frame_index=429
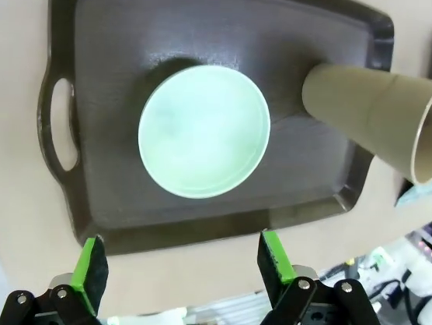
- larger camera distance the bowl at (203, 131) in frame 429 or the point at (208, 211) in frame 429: the point at (208, 211) in frame 429
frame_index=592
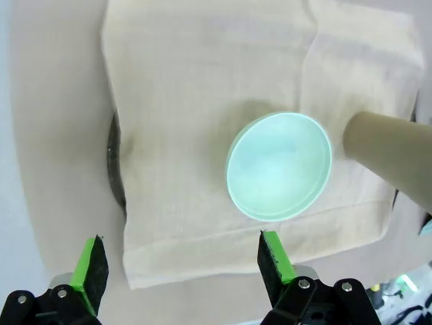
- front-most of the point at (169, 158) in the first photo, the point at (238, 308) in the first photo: the point at (169, 158) in the first photo
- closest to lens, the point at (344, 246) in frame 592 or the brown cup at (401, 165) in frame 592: the brown cup at (401, 165) in frame 592
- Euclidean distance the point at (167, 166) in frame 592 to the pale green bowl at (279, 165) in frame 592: 12 centimetres
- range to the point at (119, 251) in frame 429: 29 centimetres
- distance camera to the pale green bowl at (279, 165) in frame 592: 29 centimetres
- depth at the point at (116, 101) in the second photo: 25 centimetres
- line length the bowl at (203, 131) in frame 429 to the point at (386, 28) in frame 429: 28 centimetres
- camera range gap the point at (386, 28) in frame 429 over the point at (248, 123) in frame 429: 5 centimetres
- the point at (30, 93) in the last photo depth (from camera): 24 centimetres
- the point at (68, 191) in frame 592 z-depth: 28 centimetres
